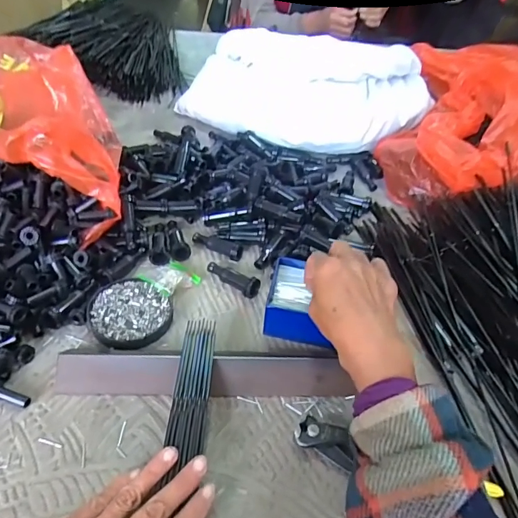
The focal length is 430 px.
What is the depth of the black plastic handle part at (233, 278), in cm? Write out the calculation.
Edges: (207, 269), (259, 290)
Actual size: about 6.4 cm
Apparent size = sqrt((259 - 207)^2 + (290 - 269)^2) = 56 px
Depth = focal length * actual size / apparent size = 430 * 6.4 / 56 = 49.1 cm
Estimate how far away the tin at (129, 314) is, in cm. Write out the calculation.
Edges: (86, 314), (173, 314)
Actual size: about 8.9 cm
Apparent size = 173 - 86 = 87 px
Depth = focal length * actual size / apparent size = 430 * 8.9 / 87 = 44.0 cm
